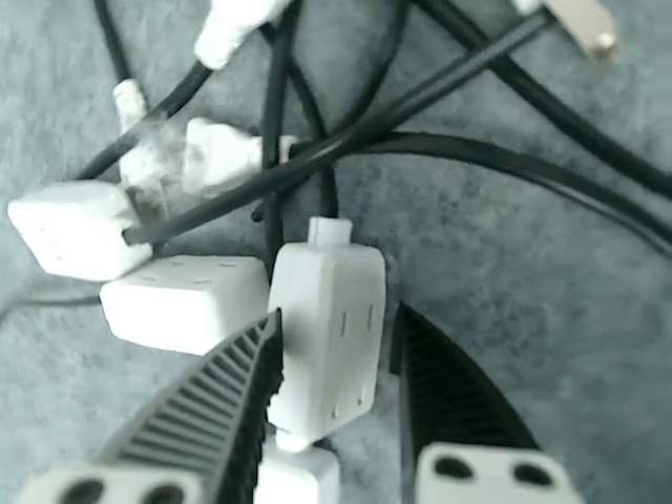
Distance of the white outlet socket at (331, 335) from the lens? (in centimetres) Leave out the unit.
12

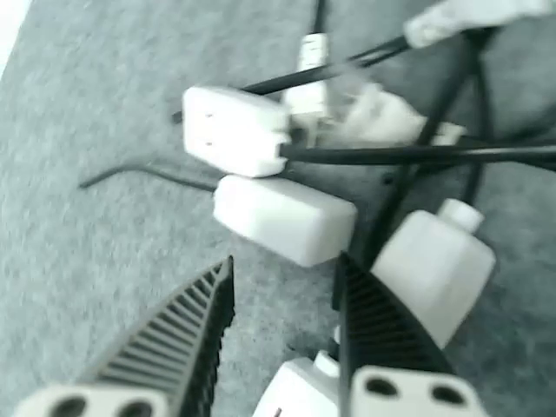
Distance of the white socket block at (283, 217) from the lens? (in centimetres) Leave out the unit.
14

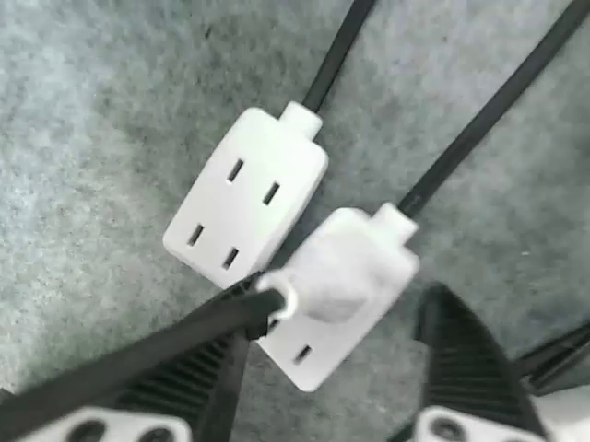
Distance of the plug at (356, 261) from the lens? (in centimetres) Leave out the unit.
11

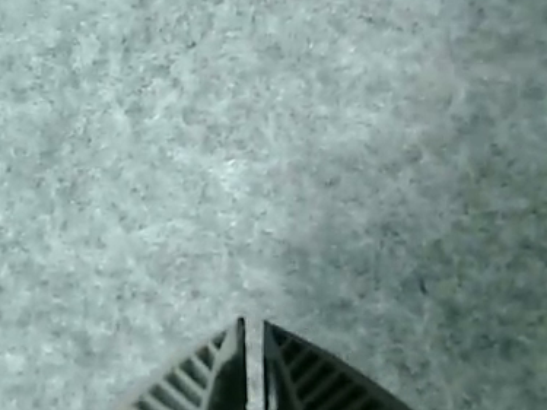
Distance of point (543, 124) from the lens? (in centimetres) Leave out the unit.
14

